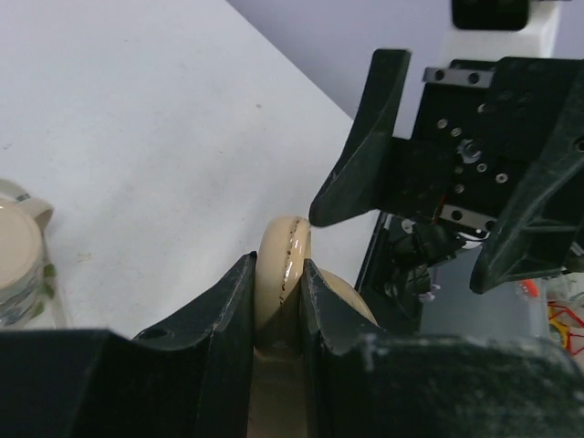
Q1. Tell me which of the spot at pixel (256,66) and the spot at pixel (60,248) sits nearer to the lens.
A1. spot at pixel (60,248)

Q2. Give me the depth of the spot at pixel (26,236). Measure in centimetres.
A2. 25.7

Q3. Judge whether the spot at pixel (335,125) lies more than 200 cm away from the camera. (yes/no)
A3. no

Q4. What's the distance between the spot at pixel (125,312) and the spot at pixel (60,248) in centimetres?
A4. 10.0

Q5. How far is the spot at pixel (20,386) from where the picture was taken in centimetres?
A5. 3.1

Q6. What's the as-the-crow-flies distance from the spot at pixel (256,66) to the spot at pixel (335,125) in centimetres?
A6. 19.9

Q7. Could you check if the spot at pixel (408,224) is closer to the camera than 100 cm? (yes/no)
A7. yes

